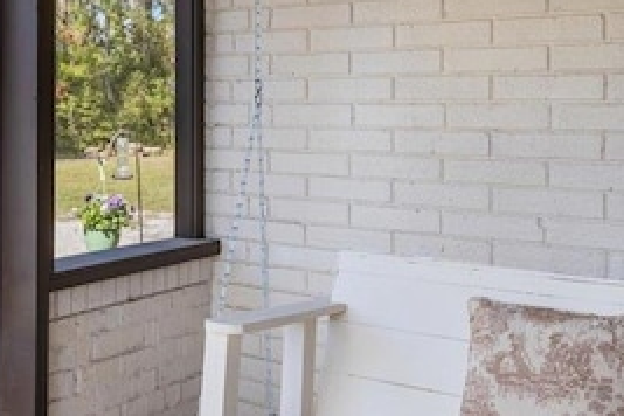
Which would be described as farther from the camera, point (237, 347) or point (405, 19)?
point (405, 19)

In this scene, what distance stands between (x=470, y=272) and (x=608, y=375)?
44 centimetres

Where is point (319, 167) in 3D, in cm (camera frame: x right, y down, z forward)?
(2, -15, 337)

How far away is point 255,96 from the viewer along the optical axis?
327 cm

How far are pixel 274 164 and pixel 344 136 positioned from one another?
31 cm

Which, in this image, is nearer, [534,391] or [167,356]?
[534,391]

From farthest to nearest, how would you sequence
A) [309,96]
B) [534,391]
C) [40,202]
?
[309,96], [40,202], [534,391]

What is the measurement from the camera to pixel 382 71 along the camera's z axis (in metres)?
3.22

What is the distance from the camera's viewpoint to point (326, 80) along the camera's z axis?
3326 mm

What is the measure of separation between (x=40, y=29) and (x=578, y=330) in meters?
1.69

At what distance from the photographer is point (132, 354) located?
3257mm

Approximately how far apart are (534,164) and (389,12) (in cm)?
69

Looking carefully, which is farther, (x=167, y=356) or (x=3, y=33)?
(x=167, y=356)

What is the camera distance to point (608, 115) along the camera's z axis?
9.48 feet

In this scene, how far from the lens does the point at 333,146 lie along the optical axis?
11.0ft

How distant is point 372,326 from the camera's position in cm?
268

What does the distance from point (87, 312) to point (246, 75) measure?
1.09 meters

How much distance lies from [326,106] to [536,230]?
821mm

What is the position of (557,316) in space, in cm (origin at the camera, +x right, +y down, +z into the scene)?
(58, 25, 241)

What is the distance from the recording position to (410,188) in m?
3.21

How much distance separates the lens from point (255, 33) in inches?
135

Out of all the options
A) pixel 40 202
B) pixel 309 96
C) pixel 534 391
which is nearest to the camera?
pixel 534 391

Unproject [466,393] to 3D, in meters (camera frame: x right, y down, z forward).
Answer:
(0.36, 0.45, 2.43)
